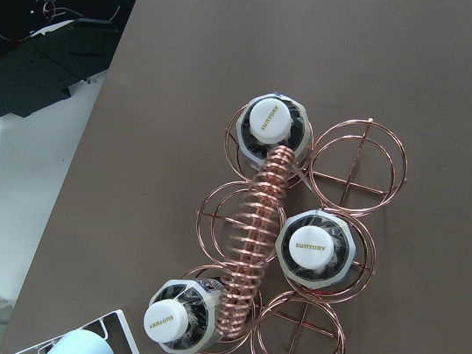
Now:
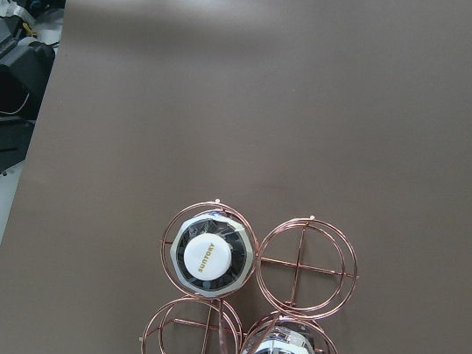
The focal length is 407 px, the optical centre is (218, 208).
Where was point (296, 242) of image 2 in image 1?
[350, 161]
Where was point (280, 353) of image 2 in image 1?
[322, 219]
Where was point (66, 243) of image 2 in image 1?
[138, 138]
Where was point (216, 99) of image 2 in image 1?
[294, 18]
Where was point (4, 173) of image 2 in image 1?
[89, 81]
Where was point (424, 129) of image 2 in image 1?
out of view
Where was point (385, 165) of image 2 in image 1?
[452, 95]
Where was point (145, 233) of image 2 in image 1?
[210, 137]
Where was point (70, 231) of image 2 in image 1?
[143, 128]
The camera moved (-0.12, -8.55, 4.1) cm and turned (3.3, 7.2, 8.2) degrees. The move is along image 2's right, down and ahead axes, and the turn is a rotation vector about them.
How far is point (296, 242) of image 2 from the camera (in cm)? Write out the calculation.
Match in image 1: (350, 161)
Lens distortion: small
Corrected for the turn = (350, 161) rotated by (-3.3, -7.2, -8.2) degrees = (289, 172)
Disparity in y = 172 - 242 = -70 px
Pixels from centre = 172 - 208 = -36 px
Depth = (focal length × move down - pixels from centre × move ahead) / disparity = (407 × (-8.55) - (-36) × 4.1) / (-70) = (-3479.85 - (-147.6)) / (-70) = -3332.25 / (-70) = 47.6 cm
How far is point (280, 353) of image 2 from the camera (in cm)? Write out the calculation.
Match in image 1: (322, 219)
Lens distortion: small
Corrected for the turn = (322, 219) rotated by (-3.3, -7.2, -8.2) degrees = (271, 231)
Disparity in y = 231 - 353 = -122 px
Pixels from centre = 231 - 208 = 23 px
Depth = (focal length × move down - pixels from centre × move ahead) / disparity = (407 × (-8.55) - 23 × 4.1) / (-122) = (-3479.85 - 94.3) / (-122) = -3574.15 / (-122) = 29.3 cm
